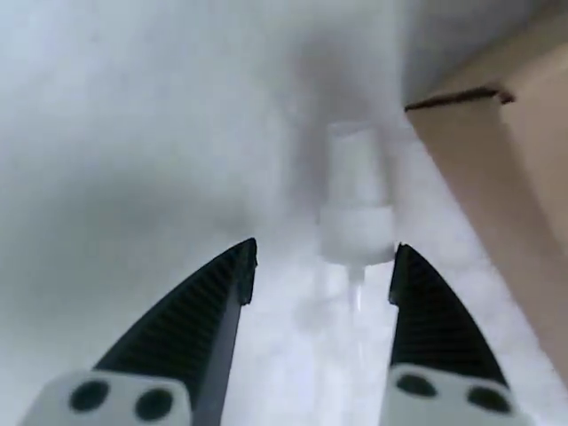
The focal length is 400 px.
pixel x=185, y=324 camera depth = 3.8 inches.
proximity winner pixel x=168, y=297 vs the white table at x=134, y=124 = Pixel x=168, y=297.
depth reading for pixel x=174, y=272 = 5.6 inches.
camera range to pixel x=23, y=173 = 5.2 inches.
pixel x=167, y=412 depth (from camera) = 2.9 inches.
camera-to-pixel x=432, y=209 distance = 5.8 inches.
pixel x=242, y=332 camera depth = 5.8 inches.
